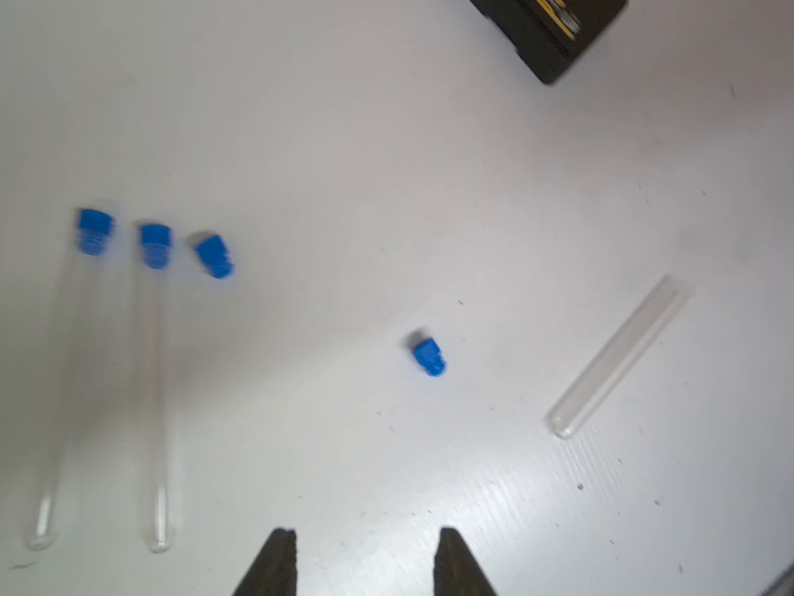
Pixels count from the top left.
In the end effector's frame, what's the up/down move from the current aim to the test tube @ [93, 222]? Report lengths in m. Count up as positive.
0.038
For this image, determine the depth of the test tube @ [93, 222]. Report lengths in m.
0.209
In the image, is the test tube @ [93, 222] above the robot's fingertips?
yes
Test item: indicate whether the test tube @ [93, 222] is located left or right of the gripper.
left
